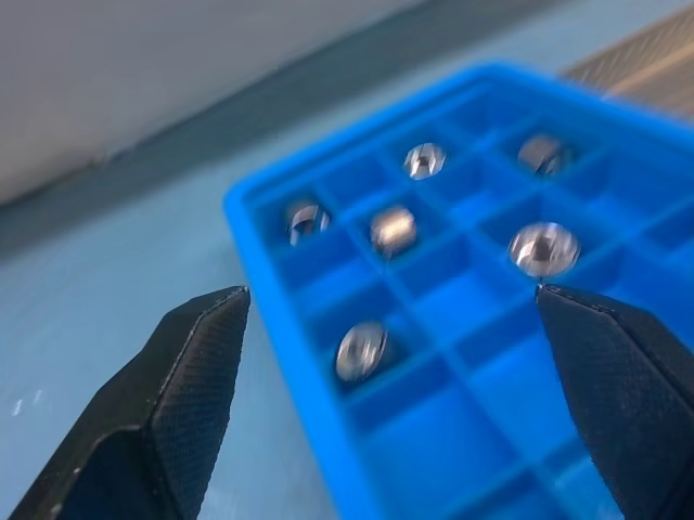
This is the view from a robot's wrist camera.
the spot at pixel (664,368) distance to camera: 6 cm
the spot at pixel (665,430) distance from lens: 6 cm
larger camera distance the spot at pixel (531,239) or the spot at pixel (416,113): the spot at pixel (416,113)
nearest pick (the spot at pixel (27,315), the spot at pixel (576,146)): the spot at pixel (576,146)
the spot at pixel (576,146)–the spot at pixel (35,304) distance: 45 cm
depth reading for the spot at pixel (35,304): 38 cm
